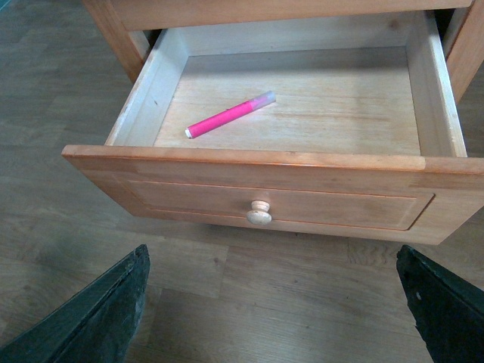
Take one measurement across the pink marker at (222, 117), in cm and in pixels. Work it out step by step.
True span ~ 13.4 cm
Edges: (186, 134), (275, 94)
Span in pixels = sqrt((275 - 186)**2 + (134 - 94)**2) = 98 px
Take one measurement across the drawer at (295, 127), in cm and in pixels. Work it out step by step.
True span ~ 35.2 cm
Edges: (113, 127), (459, 127)
Span in pixels = 459 - 113 = 346 px
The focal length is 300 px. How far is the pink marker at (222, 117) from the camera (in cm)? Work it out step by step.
Distance from the camera = focal length * true span / span in pixels = 300 * 13.4 / 98 = 41.0 cm
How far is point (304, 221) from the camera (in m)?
0.321
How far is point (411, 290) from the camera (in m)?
0.092
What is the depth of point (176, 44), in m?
0.456
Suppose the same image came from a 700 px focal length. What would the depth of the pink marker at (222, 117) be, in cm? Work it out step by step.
Distance from the camera = focal length * true span / span in pixels = 700 * 13.4 / 98 = 95.7 cm
